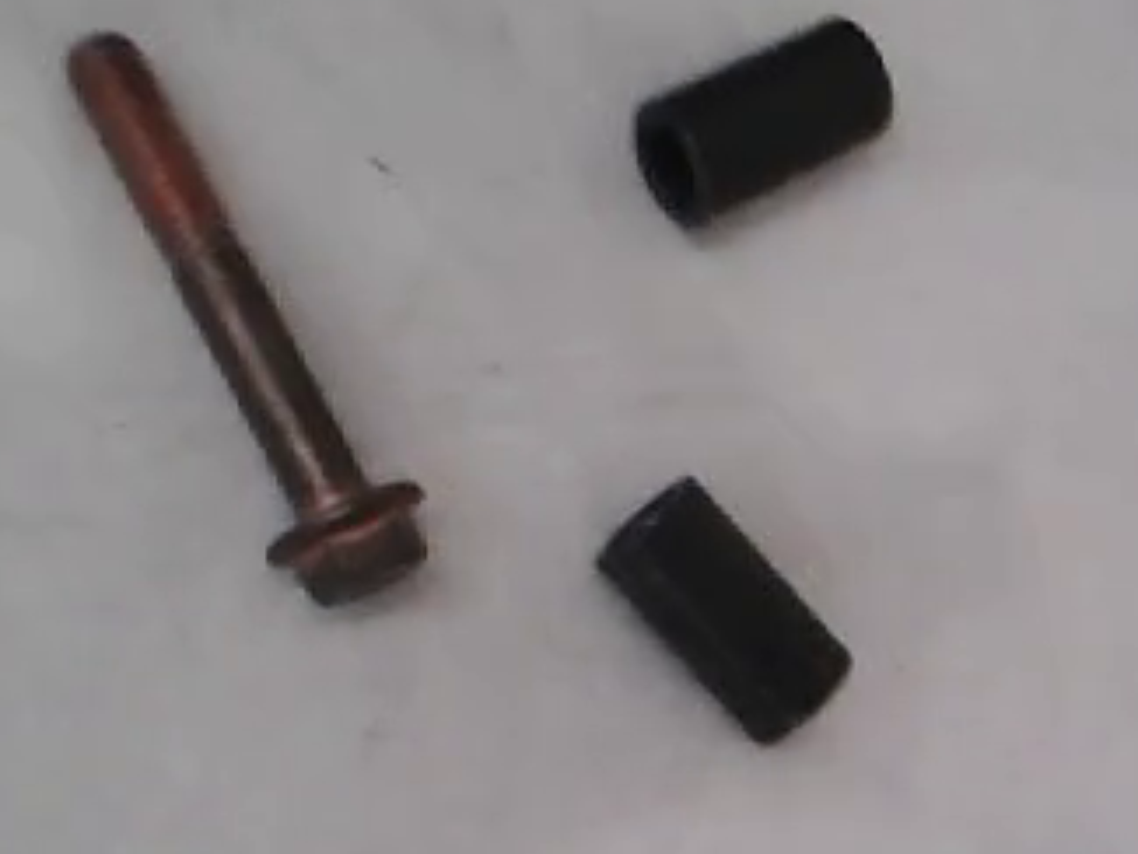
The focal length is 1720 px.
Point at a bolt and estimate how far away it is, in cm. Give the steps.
Position in the image: (358, 540)
Edges: (105, 149), (384, 586)
Size in pixels = √((384 − 105)² + (586 − 149)²) = 518 px
Actual size ≈ 6.4 cm
Depth = focal length × actual size / size in pixels = 1720 × 6.4 / 518 = 21.3 cm
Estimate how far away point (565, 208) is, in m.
0.247
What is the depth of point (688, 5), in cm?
25.9
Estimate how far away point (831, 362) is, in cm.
26.0
